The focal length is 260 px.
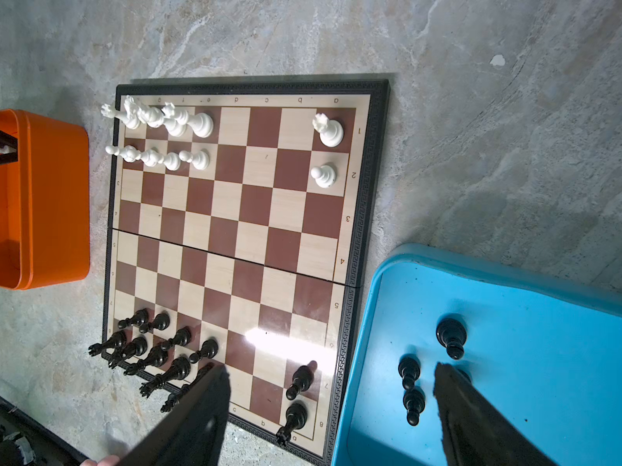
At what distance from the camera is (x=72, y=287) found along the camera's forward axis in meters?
0.37

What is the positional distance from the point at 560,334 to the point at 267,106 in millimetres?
261

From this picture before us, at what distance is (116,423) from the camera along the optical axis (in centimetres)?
34.6

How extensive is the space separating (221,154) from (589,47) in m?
0.27

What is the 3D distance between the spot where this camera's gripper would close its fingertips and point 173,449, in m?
0.05

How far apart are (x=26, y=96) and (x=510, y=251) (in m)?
0.61

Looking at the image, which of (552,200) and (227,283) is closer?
(552,200)

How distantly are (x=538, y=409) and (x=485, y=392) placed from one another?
3.1cm

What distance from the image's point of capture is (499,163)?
0.550ft

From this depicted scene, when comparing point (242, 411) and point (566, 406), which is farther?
point (242, 411)

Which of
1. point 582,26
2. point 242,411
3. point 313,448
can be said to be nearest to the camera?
point 582,26

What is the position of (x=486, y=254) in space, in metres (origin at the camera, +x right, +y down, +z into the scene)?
(0.122, 0.014, 0.173)

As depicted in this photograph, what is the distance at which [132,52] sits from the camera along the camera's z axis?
0.31m

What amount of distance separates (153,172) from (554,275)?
0.35 metres

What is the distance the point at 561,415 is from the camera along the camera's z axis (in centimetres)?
15.7

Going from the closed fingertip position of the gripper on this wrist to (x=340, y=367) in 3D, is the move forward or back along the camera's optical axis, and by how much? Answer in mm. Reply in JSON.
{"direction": "forward", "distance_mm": 109}

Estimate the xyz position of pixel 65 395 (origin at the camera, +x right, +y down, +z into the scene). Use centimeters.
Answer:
(-33.1, 20.7, 38.8)

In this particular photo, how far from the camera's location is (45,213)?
0.31 m

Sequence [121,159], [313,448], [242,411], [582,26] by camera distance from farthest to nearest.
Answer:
[121,159] > [242,411] > [313,448] > [582,26]

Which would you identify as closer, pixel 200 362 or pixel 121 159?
pixel 200 362

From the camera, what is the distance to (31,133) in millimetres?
298

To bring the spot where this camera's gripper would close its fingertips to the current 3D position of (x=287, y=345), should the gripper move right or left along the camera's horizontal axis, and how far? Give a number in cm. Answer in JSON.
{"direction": "left", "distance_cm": 2.5}

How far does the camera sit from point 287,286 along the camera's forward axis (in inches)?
8.67

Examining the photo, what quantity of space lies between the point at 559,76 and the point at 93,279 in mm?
494

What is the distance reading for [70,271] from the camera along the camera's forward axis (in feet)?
1.11

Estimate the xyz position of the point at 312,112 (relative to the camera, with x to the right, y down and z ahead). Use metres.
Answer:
(0.003, -0.089, 0.207)

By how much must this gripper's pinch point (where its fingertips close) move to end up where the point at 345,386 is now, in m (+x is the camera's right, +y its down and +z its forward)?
(0.021, 0.062, 0.109)
